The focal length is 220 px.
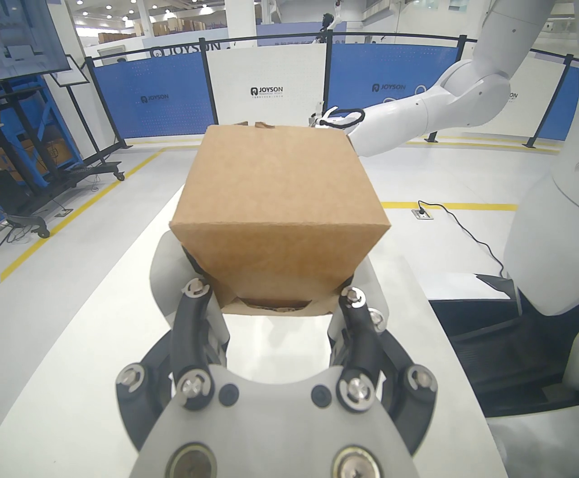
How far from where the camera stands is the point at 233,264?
0.088 m

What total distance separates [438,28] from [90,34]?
5.553 m

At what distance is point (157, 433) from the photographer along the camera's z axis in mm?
50

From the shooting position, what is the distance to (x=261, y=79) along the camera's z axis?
2.515m

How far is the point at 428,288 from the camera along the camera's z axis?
68.3 centimetres

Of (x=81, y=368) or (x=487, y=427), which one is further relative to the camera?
(x=81, y=368)

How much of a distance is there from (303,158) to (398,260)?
43.1cm

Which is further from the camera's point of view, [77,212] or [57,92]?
[57,92]

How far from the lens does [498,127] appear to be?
8.858ft

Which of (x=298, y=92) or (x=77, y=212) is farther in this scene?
(x=298, y=92)

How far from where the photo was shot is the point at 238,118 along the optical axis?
2836 mm

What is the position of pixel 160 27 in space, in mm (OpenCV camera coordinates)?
(-1979, -3672, 3374)

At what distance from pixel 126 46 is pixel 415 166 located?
4393mm

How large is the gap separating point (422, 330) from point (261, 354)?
0.820 ft

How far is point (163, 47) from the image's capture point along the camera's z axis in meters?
2.442

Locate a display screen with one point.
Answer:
(26,36)

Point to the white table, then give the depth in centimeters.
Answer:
(90, 317), 34.0 centimeters

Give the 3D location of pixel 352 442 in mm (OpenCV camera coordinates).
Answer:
(18, 47, 49)

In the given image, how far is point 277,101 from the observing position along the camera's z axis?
104.90 inches
